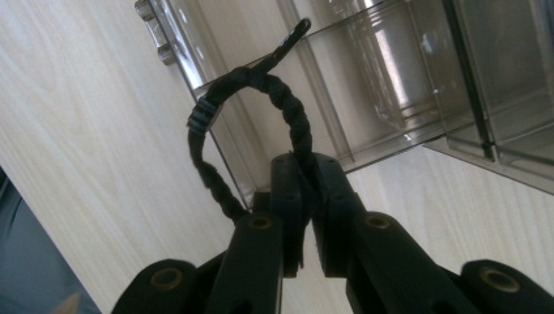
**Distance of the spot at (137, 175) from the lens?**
~189 mm

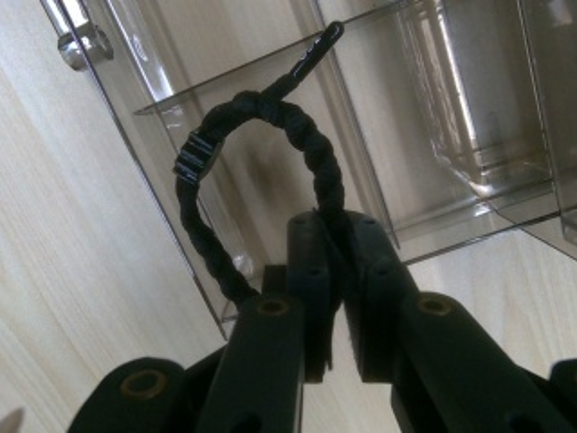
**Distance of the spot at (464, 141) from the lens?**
~143 mm

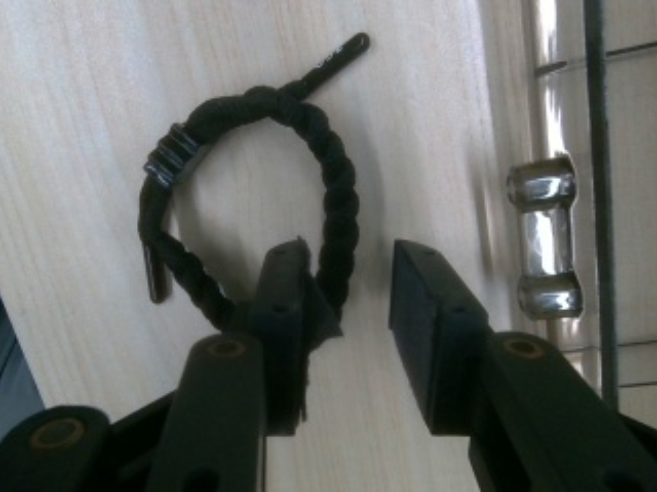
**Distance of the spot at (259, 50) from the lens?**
~109 mm

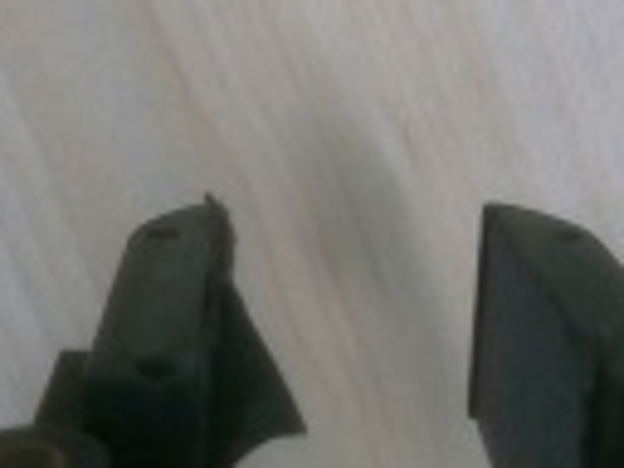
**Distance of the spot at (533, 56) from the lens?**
~127 mm

